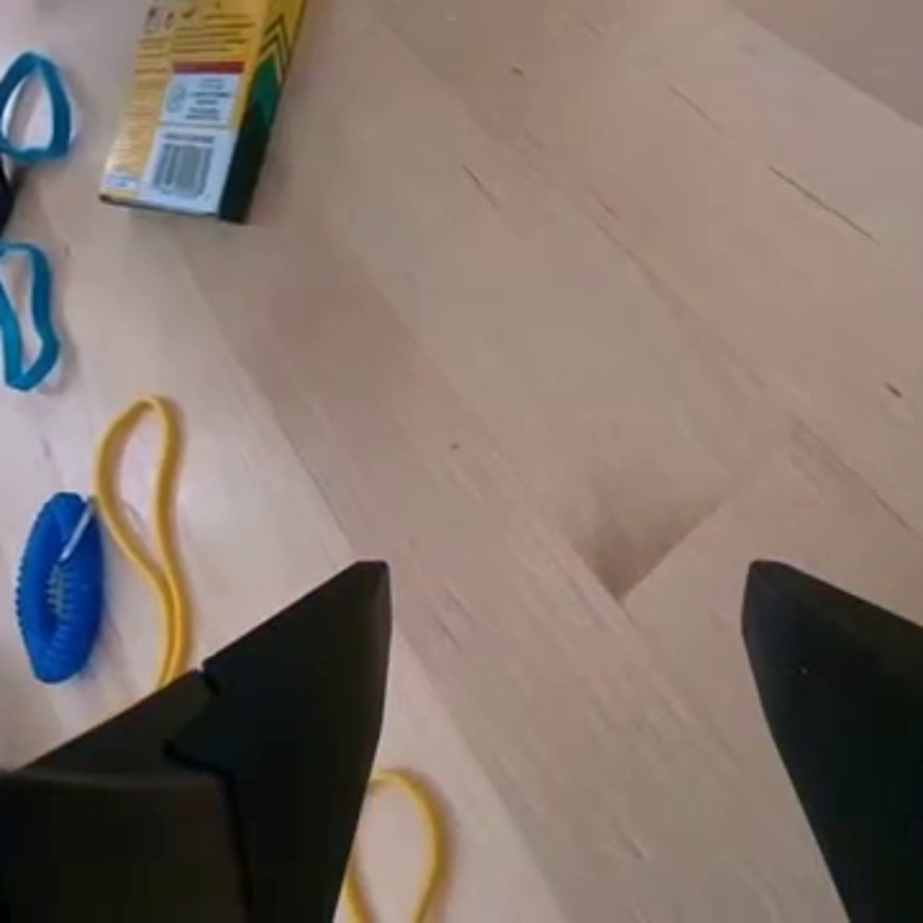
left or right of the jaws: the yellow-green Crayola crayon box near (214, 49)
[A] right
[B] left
B
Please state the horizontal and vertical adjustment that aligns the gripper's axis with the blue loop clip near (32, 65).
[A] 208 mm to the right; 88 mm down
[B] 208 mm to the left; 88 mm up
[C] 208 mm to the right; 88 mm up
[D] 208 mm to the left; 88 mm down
B
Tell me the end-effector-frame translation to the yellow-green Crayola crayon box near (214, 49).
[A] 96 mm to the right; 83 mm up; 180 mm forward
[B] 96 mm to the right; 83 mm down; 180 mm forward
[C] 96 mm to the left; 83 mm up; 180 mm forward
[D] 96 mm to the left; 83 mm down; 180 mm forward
C
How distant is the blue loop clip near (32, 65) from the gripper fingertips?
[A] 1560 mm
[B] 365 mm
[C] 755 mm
B
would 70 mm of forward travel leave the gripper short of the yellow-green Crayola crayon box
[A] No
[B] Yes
B
